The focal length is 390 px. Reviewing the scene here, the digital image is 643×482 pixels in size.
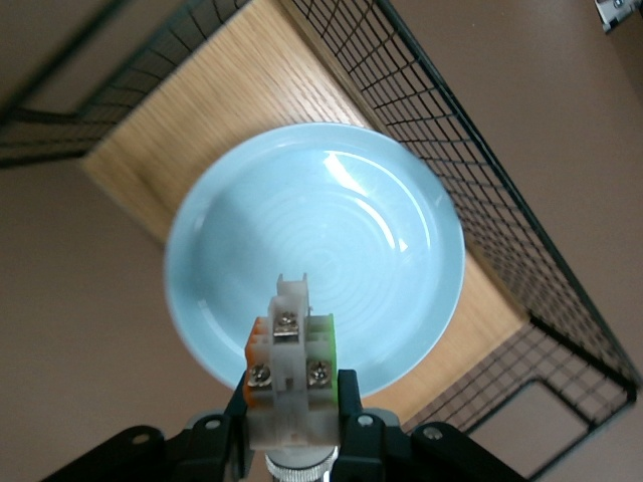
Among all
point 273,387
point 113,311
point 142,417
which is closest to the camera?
point 273,387

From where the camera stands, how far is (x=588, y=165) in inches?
17.15

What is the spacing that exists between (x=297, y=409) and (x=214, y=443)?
27 millimetres

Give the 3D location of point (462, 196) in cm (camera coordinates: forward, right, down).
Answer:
(22.1, 7.8, -2.8)

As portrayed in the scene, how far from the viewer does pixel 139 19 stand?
0.157 m

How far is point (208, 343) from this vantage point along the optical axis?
0.246 meters

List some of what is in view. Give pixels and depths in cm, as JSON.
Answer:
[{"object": "red button", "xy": [289, 373], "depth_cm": 12.2}]

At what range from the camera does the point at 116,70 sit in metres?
0.177

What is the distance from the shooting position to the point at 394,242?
0.257 meters

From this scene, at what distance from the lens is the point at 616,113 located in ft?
1.384

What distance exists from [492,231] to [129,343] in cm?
39.3

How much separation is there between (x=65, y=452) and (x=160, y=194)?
0.410 metres

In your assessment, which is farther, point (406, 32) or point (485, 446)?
point (485, 446)

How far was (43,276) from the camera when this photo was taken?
39.6 cm

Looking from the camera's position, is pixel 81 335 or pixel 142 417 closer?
pixel 81 335

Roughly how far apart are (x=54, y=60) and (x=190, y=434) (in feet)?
0.463

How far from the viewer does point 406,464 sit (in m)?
0.105

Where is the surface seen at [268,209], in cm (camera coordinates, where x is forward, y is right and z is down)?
(24.1, -3.5, -2.2)
